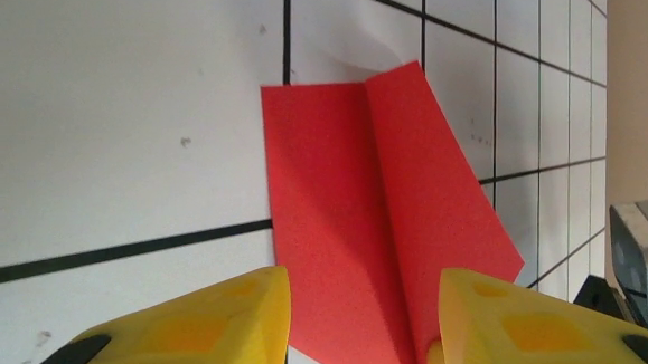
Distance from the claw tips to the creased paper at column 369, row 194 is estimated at 5 in.
